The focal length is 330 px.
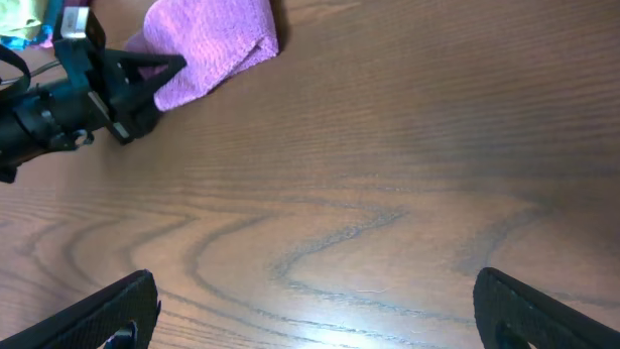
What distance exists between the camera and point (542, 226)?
0.185 m

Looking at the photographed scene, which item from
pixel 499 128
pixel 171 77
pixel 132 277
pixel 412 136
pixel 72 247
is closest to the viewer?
pixel 132 277

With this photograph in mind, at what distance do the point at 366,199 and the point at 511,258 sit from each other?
0.096 m

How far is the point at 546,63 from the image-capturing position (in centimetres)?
20.1

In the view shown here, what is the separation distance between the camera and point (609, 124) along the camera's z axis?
0.181m

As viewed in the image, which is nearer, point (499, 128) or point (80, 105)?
point (499, 128)

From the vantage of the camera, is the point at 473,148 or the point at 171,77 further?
the point at 171,77

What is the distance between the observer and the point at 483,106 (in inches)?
8.39

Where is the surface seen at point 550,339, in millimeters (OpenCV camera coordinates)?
(49, 34, 66)

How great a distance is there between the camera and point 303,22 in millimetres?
298

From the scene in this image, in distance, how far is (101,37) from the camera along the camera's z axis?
1.190 feet

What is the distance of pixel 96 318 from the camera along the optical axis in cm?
7.0

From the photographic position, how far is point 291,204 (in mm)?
264

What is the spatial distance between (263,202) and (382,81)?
5.39 inches

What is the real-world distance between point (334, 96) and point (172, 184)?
0.614 ft

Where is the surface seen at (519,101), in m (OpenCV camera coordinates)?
(0.132, -0.046, 0.204)

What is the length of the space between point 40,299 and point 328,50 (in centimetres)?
44.8

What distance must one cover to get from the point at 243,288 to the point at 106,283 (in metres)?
0.184

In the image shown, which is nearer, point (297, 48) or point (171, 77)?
point (297, 48)

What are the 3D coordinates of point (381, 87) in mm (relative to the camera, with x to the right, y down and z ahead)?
(55, -67, 249)

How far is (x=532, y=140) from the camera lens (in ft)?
0.644

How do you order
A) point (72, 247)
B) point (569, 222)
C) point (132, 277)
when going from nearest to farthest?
1. point (132, 277)
2. point (569, 222)
3. point (72, 247)

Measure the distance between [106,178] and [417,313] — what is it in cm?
36.9
